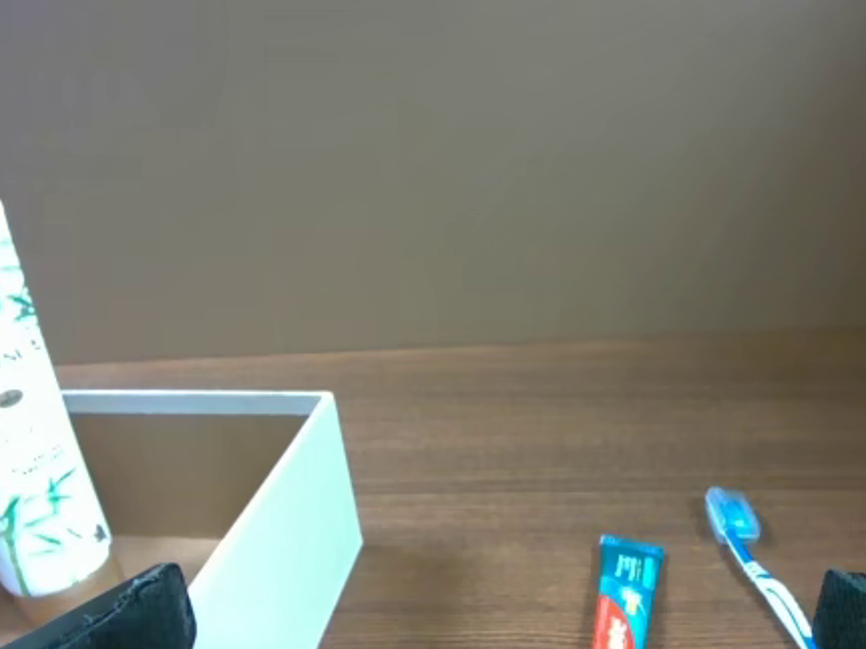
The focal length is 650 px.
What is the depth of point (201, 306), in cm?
61.1
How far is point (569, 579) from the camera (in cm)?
35.1
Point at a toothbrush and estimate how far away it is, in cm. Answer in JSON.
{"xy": [734, 521], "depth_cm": 37.2}
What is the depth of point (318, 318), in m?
0.619
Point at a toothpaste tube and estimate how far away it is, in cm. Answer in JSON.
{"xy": [631, 559], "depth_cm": 34.8}
